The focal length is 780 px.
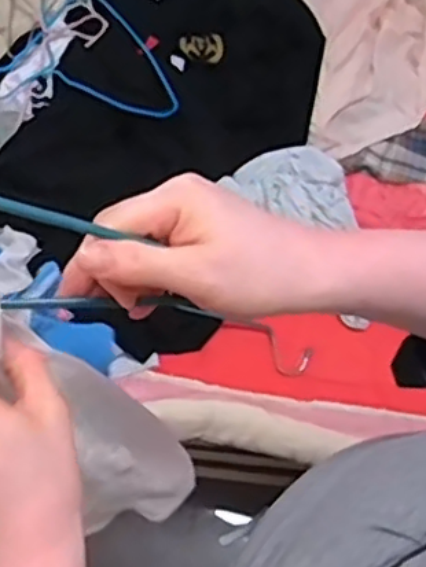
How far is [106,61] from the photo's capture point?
111.3 cm

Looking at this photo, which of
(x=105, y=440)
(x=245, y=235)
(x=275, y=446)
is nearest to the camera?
(x=245, y=235)

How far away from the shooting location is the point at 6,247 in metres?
1.03

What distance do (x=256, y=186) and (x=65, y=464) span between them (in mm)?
740

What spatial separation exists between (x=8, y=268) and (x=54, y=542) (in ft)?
2.16

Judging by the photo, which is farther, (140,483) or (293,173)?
(293,173)

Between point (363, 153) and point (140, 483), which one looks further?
point (363, 153)

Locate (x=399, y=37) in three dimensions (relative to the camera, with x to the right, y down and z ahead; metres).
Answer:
(0.284, -0.375, 1.185)

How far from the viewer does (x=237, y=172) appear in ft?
3.66

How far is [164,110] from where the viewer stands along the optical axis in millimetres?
1024

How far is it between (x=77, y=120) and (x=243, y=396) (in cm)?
44.3

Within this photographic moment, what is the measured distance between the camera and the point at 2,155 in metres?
1.10

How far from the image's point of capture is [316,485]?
52.8cm

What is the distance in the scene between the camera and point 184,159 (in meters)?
1.03

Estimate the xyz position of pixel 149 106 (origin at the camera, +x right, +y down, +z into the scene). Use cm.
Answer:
(-8.5, -23.5, 103.1)

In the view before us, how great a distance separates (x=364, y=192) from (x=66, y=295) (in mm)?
835

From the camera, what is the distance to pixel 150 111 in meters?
1.03

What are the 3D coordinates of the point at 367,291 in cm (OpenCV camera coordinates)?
(7.7, 0.4, 38.9)

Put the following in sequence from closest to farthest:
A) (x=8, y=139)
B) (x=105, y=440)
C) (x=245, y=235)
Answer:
(x=245, y=235) < (x=105, y=440) < (x=8, y=139)

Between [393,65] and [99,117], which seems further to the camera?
[393,65]

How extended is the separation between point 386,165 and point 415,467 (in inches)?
30.70

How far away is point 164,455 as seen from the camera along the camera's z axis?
2.077 feet

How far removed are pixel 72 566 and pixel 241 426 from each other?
2.082 feet
